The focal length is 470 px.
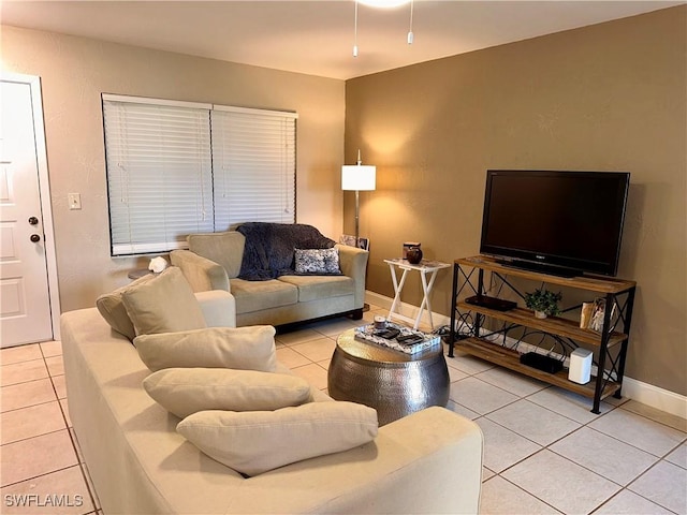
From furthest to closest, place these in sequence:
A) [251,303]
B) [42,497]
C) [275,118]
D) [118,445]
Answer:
[275,118] → [251,303] → [42,497] → [118,445]

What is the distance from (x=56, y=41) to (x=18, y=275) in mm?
1832

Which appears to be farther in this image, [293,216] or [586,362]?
[293,216]

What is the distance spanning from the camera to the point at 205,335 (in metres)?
1.62

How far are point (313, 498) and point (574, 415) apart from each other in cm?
237

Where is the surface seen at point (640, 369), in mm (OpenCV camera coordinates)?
(1950, 737, 3076)

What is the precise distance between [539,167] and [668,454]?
2.01 meters

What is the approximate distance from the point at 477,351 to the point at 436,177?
1.64 metres

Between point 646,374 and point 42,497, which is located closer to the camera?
point 42,497

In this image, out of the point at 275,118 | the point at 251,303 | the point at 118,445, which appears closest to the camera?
the point at 118,445

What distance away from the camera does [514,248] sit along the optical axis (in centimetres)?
347

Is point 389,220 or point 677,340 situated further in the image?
point 389,220

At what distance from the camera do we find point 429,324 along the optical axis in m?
4.37

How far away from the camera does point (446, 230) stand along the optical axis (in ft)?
14.0

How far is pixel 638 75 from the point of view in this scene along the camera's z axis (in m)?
2.92

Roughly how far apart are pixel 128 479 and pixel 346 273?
3.23m

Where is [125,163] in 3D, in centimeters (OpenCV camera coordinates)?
(-187, -80, 400)

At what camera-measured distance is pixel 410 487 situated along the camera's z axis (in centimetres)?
122

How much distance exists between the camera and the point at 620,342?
120 inches

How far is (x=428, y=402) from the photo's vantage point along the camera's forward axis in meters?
2.51

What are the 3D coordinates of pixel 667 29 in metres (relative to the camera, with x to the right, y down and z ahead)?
(1.91, -1.35, 2.77)

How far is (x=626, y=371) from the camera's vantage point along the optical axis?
3.15m

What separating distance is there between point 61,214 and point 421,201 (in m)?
3.11
